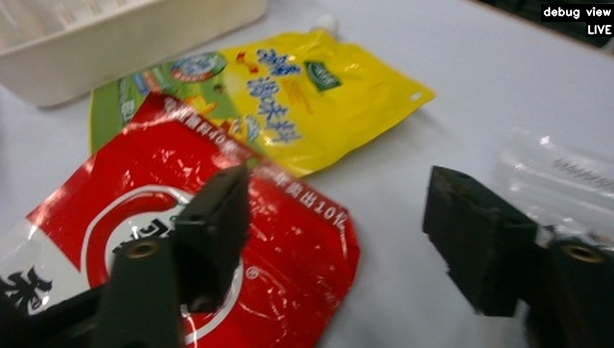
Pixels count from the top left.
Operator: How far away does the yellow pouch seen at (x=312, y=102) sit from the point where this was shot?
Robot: about 20.8 centimeters
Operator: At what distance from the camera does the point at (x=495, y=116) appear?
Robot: about 21.4 centimeters
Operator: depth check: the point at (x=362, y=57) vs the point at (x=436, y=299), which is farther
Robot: the point at (x=362, y=57)
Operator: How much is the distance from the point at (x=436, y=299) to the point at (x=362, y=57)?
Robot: about 17.5 centimeters
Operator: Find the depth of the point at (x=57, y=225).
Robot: about 15.9 centimeters
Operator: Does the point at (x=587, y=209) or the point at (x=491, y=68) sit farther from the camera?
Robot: the point at (x=491, y=68)
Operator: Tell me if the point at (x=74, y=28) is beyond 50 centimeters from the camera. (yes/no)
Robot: no
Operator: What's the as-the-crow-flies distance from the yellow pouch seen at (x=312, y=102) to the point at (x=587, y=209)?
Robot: about 16.8 centimeters
